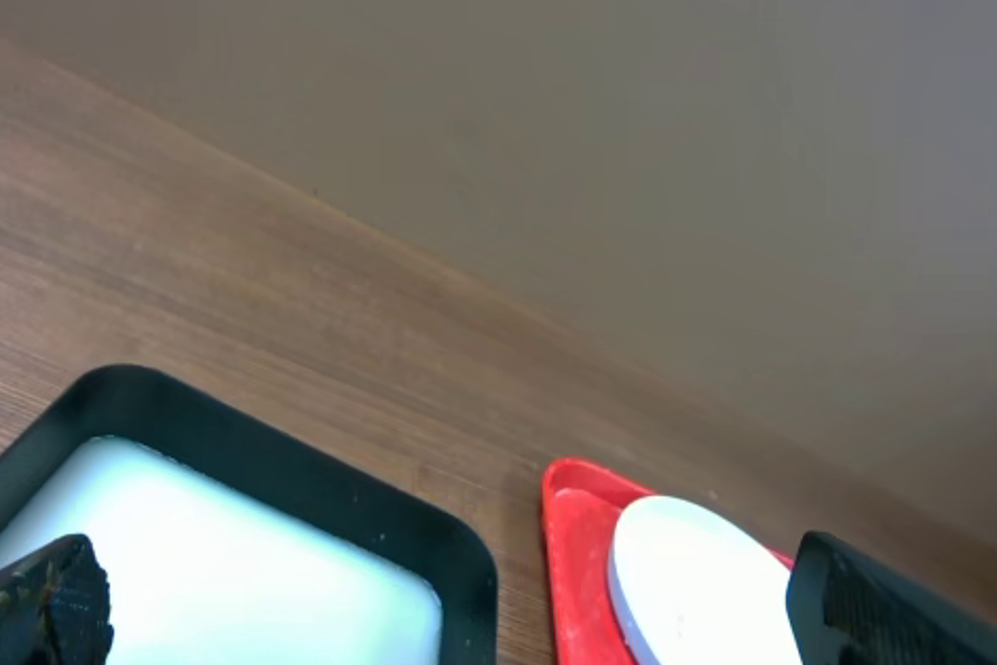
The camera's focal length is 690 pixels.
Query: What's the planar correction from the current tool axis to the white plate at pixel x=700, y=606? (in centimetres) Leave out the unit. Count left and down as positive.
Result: [-15.1, 25.7]
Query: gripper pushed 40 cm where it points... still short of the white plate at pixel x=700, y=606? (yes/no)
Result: No.
